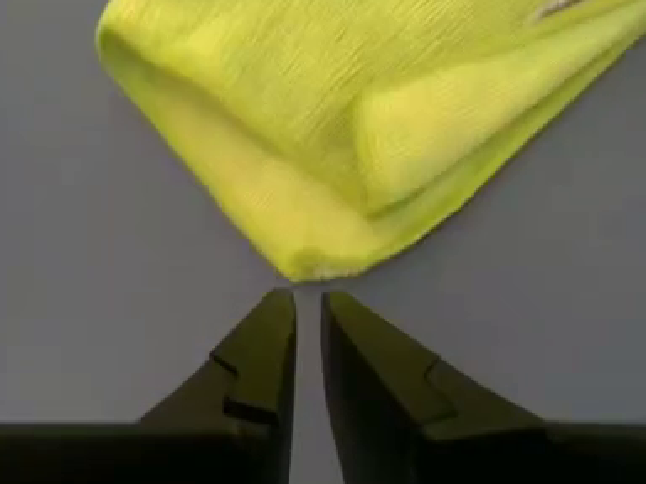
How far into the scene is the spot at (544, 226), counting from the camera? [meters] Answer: 0.155
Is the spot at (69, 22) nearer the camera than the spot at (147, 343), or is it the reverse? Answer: spot at (147, 343)
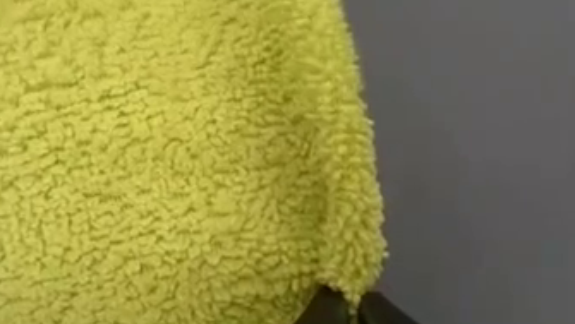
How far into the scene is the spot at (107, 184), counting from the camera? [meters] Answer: 0.109
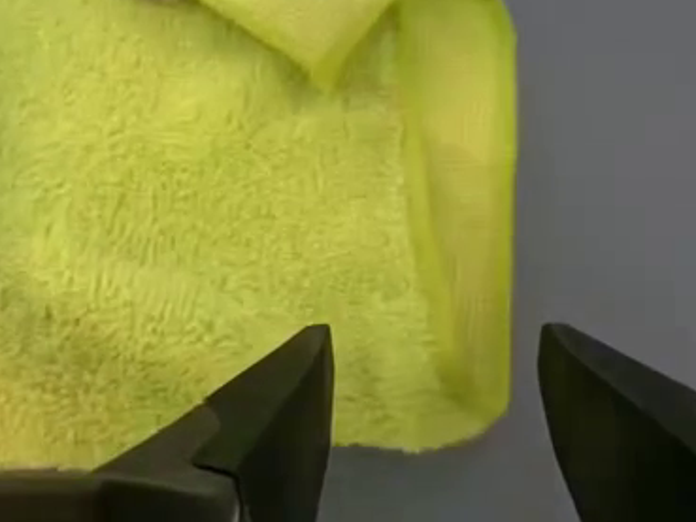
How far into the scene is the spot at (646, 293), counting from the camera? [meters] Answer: 0.147
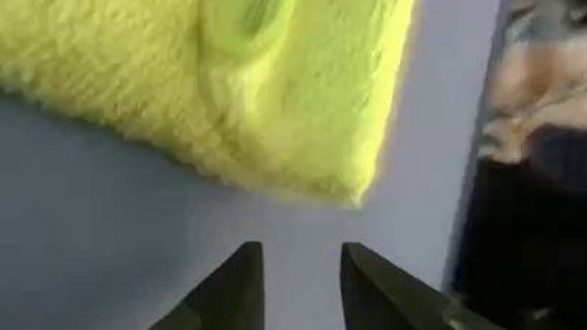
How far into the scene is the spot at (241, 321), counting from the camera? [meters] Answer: 0.069
